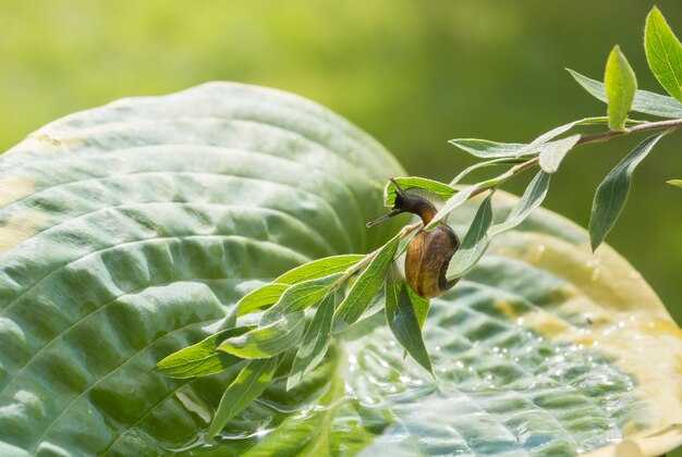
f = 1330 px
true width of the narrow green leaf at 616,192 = 0.8 centimetres.
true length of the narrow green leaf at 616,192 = 3.4 centimetres.
